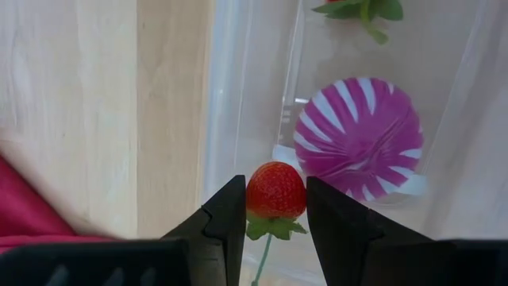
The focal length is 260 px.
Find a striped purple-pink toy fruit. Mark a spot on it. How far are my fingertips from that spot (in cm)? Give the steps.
Where the fingertips would meet: at (280, 190), depth ~ 11.0 cm
Striped purple-pink toy fruit: at (359, 136), depth ~ 9.6 cm
Ahead = object depth - fingertip depth = 9.6 - 11.0 = -1.4 cm
Right of the fingertips ~ 2.9 cm
Down from the fingertips ~ -2.2 cm
Total distance = sqrt(ahead**2 + right**2 + down**2) = sqrt((-1.4)**2 + 2.9**2 + (-2.2)**2) = 3.9 cm
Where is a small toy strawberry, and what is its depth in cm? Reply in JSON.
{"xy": [275, 187], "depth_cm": 9.8}
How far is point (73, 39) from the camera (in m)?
0.173
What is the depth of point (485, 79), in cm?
11.6
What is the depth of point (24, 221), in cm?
21.3
